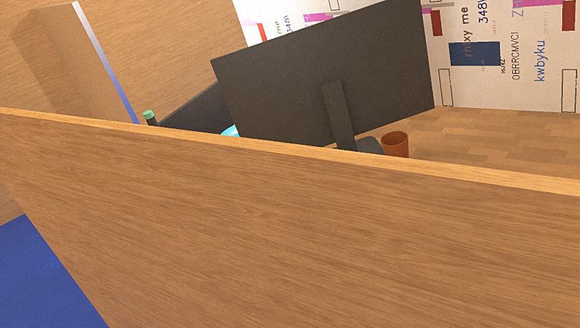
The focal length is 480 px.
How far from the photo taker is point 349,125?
55.89 inches

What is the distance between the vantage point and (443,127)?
1.516m

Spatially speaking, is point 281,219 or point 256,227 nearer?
point 281,219

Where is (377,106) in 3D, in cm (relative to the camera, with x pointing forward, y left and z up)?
(143.5, -26.3, 17.3)

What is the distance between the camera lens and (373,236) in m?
0.520

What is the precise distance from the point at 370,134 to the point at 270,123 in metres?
0.384

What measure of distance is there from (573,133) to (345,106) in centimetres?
62.5

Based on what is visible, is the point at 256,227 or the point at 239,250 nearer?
the point at 256,227

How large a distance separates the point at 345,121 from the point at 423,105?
0.844 feet

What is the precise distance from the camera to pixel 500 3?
1327mm

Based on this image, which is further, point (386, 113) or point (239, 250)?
point (386, 113)

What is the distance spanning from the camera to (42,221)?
4.283ft

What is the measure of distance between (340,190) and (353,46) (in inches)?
35.62

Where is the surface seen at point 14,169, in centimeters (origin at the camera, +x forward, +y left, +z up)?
(116.9, 67.1, -1.4)

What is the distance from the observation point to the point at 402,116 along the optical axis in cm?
146.8

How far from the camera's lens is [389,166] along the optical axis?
45.1 cm

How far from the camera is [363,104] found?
1424 mm
